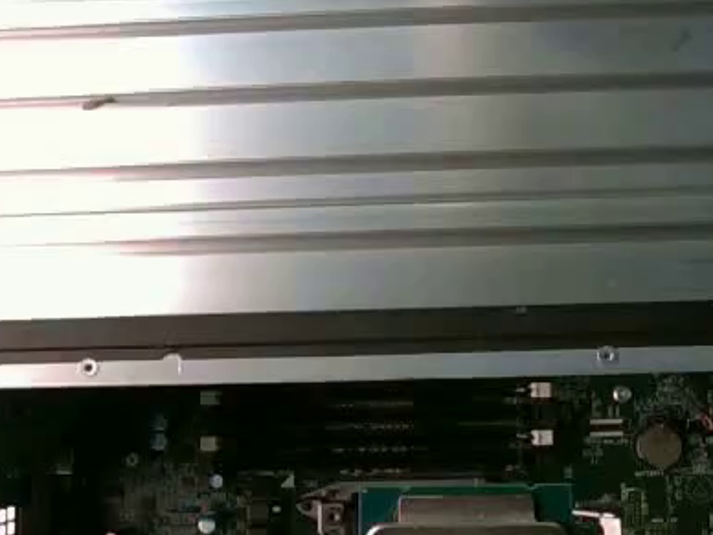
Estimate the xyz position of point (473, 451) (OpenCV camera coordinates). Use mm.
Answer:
(53, 84, 326)

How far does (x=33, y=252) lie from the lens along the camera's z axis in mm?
387

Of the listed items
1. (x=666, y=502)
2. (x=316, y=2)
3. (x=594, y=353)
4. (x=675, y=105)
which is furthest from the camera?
(x=316, y=2)

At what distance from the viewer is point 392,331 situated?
0.19 meters

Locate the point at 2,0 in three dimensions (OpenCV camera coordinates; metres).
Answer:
(-0.191, -0.144, 0.413)

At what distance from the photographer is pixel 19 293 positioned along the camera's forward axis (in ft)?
1.26

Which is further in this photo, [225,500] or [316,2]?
[316,2]

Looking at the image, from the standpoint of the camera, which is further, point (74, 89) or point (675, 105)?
point (74, 89)

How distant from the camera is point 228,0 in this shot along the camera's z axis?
399 millimetres

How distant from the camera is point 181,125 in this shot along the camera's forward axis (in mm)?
390

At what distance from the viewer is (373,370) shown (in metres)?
0.19

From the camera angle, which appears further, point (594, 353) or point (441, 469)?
point (441, 469)

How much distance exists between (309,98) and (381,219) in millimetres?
75

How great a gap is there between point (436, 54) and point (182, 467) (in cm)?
24.2

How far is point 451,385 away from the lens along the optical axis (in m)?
0.33

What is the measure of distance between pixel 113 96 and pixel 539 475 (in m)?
0.29

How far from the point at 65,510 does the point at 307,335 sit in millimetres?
207

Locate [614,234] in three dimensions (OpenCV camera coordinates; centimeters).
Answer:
(12.9, -1.7, 35.6)

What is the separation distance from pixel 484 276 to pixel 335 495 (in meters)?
0.13

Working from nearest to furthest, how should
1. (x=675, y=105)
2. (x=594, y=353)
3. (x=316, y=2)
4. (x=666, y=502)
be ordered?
(x=594, y=353) → (x=666, y=502) → (x=675, y=105) → (x=316, y=2)

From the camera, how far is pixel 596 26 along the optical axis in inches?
14.74

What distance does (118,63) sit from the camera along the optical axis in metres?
0.40

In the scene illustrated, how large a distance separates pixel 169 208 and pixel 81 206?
47 millimetres
